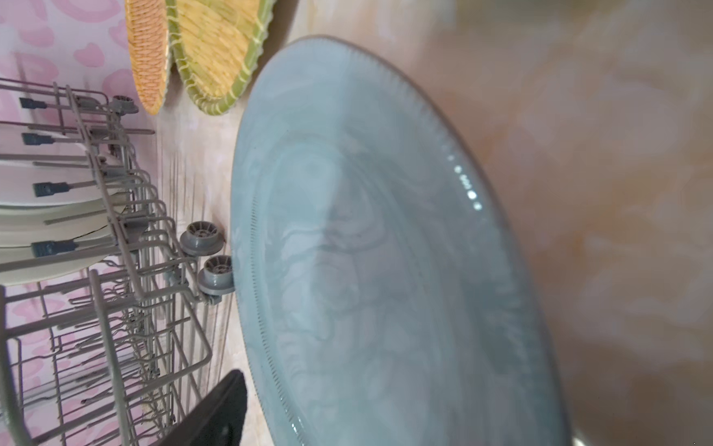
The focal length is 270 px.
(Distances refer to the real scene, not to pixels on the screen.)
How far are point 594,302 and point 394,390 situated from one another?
0.081 m

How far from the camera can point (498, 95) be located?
8.7cm

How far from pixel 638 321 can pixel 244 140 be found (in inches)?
7.37

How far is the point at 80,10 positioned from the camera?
15.34 inches

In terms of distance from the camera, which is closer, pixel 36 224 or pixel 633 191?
pixel 633 191

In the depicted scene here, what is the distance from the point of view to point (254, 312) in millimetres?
202

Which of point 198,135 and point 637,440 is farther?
point 198,135

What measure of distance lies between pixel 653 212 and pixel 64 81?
0.668 meters

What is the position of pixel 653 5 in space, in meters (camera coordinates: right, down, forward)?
(0.067, -0.046, 0.064)

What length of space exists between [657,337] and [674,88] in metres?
0.056

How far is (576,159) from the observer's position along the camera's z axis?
7.6cm

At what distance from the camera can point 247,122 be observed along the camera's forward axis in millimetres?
161

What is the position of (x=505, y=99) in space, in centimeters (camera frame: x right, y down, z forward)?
(4.6, -3.6, 8.6)

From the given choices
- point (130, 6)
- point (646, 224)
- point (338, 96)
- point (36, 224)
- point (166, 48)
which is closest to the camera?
point (646, 224)

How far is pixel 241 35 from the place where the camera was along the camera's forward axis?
17.1cm

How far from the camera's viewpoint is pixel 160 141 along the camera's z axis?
0.385m

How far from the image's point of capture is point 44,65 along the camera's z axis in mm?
397

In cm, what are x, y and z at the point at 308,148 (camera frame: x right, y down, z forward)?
(-2.2, -3.2, 12.6)

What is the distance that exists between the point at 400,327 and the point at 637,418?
0.227ft

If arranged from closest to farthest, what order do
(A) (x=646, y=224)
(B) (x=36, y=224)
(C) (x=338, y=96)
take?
(A) (x=646, y=224) < (C) (x=338, y=96) < (B) (x=36, y=224)

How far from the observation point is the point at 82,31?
0.402m

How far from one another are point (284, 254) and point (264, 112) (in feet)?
0.249

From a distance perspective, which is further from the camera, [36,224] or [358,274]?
[36,224]
